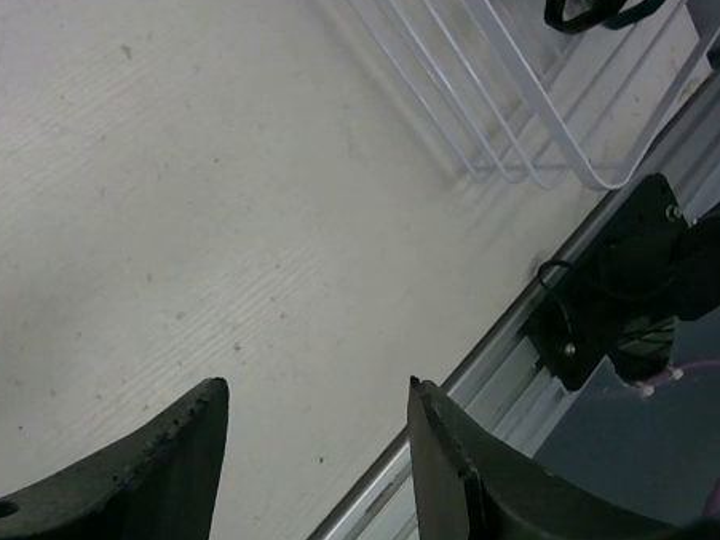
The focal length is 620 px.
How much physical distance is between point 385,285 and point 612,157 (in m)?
0.248

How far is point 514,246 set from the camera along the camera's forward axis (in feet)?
1.496

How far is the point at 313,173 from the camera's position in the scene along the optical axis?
371 mm

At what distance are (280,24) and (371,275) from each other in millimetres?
155

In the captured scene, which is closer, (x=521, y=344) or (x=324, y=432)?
(x=324, y=432)

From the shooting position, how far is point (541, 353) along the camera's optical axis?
45.6cm

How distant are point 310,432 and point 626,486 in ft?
0.999

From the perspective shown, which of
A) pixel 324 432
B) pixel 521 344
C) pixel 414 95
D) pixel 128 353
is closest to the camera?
pixel 128 353

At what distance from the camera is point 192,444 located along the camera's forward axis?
11.0 cm

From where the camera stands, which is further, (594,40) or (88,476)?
(594,40)

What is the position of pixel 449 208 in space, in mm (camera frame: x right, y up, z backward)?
(60, 41, -425)

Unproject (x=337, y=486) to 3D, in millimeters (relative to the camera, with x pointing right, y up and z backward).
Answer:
(-14, -131, -368)

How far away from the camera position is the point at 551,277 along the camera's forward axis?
1.539ft

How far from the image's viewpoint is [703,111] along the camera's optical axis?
58.7 cm

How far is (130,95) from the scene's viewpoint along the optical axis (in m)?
0.318

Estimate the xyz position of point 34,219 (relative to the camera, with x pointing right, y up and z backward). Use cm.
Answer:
(-15.3, 2.4, -29.0)

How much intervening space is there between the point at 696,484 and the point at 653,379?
131mm

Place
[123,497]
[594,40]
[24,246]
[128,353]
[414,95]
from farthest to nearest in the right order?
1. [594,40]
2. [414,95]
3. [128,353]
4. [24,246]
5. [123,497]

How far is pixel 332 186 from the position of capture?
377 mm

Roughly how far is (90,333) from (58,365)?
0.069 ft

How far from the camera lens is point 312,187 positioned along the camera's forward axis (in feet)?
1.214

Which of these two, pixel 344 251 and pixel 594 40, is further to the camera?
pixel 594 40

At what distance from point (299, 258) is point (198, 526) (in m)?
0.254
